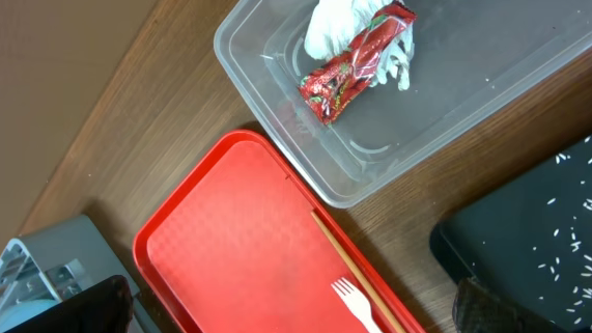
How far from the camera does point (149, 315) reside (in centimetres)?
52.8

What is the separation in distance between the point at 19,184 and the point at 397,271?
0.598 metres

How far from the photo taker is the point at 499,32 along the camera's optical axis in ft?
0.954

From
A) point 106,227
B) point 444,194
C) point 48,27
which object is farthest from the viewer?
point 106,227

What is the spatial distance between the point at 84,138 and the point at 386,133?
45.9 centimetres

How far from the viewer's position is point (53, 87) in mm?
430

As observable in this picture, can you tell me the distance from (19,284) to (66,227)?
17.9cm

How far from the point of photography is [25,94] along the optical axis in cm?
41.0

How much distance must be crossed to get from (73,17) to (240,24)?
9.01 inches

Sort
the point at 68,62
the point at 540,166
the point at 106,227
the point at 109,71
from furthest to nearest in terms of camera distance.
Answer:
the point at 106,227
the point at 109,71
the point at 68,62
the point at 540,166

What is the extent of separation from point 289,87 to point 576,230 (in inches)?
11.64

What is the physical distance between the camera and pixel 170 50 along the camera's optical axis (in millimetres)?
429

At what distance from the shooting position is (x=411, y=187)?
34.3cm

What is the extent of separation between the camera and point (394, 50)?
0.305 metres

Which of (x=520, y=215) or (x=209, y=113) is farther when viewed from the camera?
(x=209, y=113)

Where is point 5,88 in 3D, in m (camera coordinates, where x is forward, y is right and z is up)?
(0.386, -0.340, 0.091)

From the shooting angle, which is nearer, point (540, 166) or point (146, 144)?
point (540, 166)

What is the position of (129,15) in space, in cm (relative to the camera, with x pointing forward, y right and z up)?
(41.7, -20.9, 19.0)

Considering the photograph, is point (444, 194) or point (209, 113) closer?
point (444, 194)

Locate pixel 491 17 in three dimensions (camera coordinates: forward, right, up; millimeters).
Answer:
(291, 169, 129)

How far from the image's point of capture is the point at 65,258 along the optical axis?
1.587 feet

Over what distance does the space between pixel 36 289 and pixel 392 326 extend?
23.73 inches

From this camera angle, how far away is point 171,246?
1.582 feet
